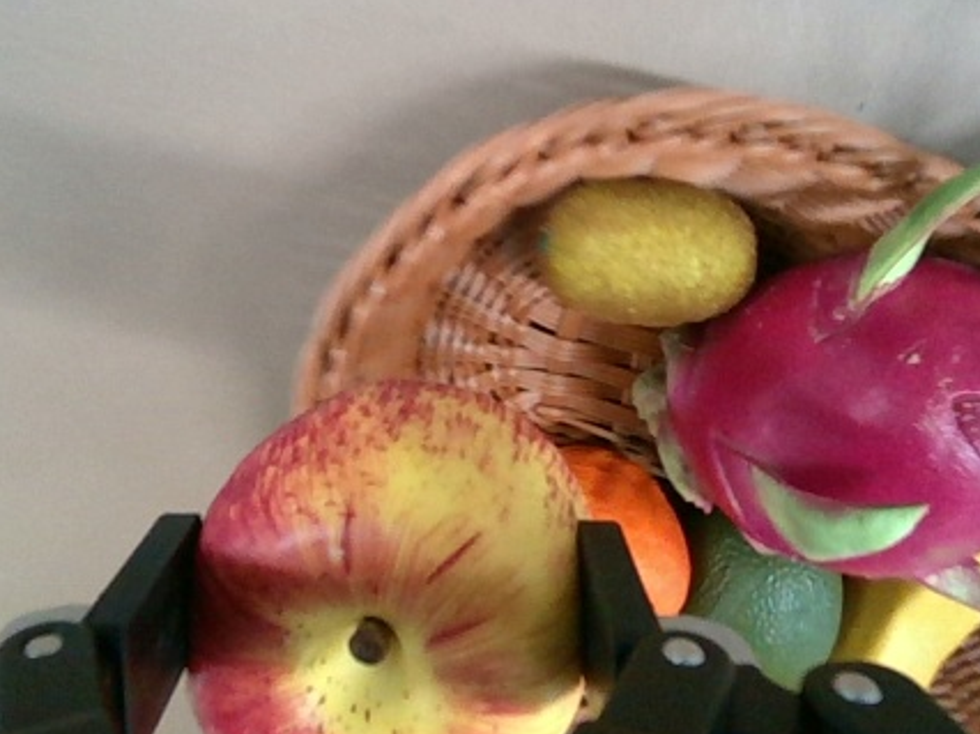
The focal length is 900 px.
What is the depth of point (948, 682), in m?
0.36
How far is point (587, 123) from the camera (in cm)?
25.8
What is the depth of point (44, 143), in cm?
33.3
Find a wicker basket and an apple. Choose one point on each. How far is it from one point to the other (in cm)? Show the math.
Wicker basket: at (445, 300), depth ≈ 31.0 cm
Apple: at (387, 601), depth ≈ 13.3 cm
Offset across the image ≈ 3.7 cm
Depth offset = 31.0 - 13.3 = 17.7 cm
Total distance = √(offset across the image² + depth offset²) = √(3.7² + 17.7²) = 18.1 cm
